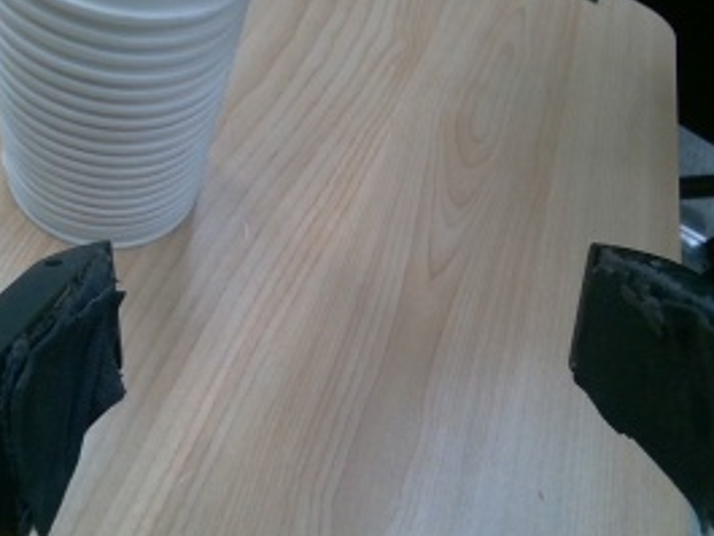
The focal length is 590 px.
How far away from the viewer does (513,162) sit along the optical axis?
319 millimetres

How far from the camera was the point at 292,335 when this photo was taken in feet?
0.71

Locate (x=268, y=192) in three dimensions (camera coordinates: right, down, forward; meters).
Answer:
(-0.038, -0.032, 0.247)

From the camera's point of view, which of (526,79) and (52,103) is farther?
(526,79)

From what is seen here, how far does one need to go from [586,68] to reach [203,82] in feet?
1.03

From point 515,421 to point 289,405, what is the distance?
92 mm

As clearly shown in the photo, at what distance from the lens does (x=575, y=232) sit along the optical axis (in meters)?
0.31

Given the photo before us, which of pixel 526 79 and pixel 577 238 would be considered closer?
pixel 577 238

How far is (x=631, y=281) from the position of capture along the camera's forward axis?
7.7 cm

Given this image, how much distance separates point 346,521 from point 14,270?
13.9cm

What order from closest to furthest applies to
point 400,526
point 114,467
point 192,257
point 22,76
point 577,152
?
point 22,76 → point 114,467 → point 400,526 → point 192,257 → point 577,152

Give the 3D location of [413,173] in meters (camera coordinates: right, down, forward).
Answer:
(0.026, -0.045, 0.286)

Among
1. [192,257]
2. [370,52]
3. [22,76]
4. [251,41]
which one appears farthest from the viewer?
[370,52]

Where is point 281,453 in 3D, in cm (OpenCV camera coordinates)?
(-2.5, 6.2, 19.2)

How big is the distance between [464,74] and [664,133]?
141 mm

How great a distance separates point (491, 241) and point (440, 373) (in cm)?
7.8

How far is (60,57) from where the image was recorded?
0.445 ft

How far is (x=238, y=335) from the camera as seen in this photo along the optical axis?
0.682 ft

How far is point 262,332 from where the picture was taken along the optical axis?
0.21m

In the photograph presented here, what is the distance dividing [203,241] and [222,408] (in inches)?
2.61

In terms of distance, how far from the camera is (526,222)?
29.9 cm

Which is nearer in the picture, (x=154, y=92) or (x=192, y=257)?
(x=154, y=92)

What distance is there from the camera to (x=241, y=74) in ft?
0.91
